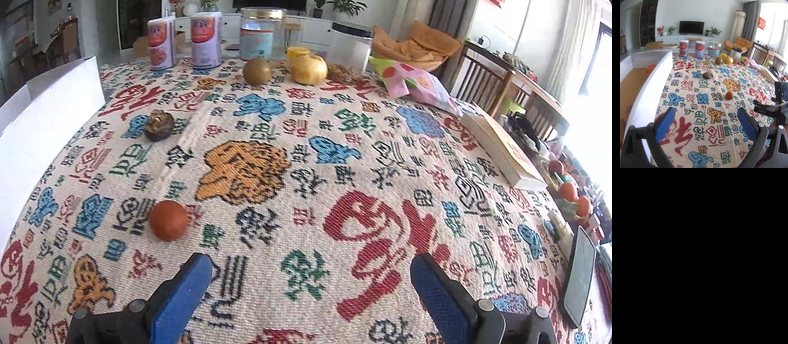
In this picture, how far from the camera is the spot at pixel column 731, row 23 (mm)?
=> 2227
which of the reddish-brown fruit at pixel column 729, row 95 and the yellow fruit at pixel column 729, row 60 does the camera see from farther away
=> yellow fruit
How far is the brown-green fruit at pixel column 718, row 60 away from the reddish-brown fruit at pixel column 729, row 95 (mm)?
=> 288
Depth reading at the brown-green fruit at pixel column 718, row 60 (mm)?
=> 497
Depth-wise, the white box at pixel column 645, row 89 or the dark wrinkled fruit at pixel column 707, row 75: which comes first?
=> white box
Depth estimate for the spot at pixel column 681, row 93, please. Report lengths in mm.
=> 293
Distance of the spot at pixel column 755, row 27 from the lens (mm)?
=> 1659
